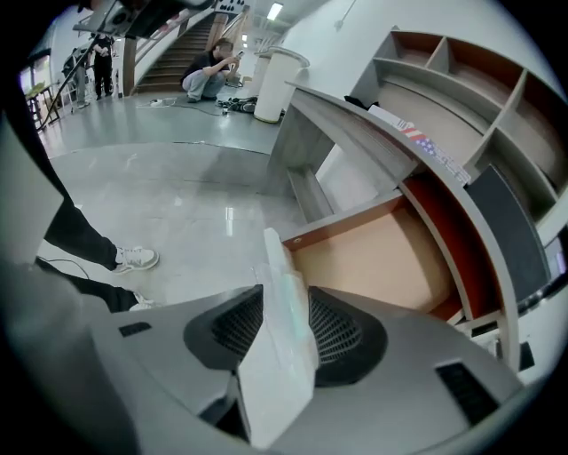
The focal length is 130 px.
[request] Measured from the camera, is the spot at <376, 227> farther than the spot at <178, 205>? Reply YES or NO.
[reply] NO
[request] Find the open drawer. Give the pixel, then the depth in metres.
[reply] <377, 259>, 0.184 m
[request] Camera distance of the spot at <320, 196>?
[reply] Its depth is about 0.715 m.
